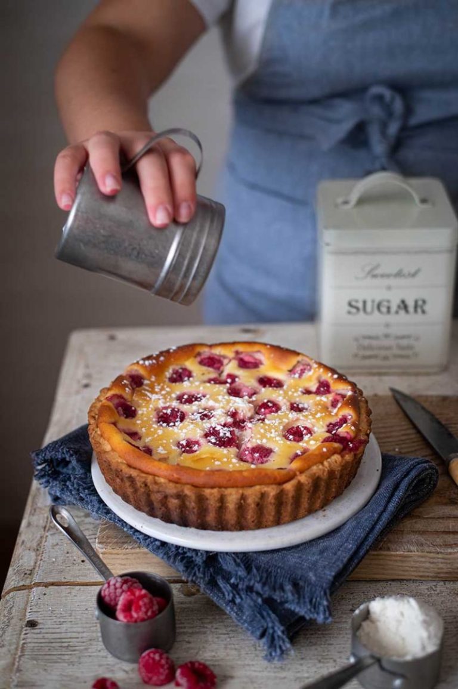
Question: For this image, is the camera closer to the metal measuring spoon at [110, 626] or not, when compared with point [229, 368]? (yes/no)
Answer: Yes.

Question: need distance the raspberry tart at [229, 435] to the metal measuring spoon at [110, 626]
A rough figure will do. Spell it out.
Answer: Nineteen centimetres.

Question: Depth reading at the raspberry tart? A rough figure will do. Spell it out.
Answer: One hundred four centimetres.

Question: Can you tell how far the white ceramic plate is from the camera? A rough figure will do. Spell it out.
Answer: Ninety-nine centimetres.

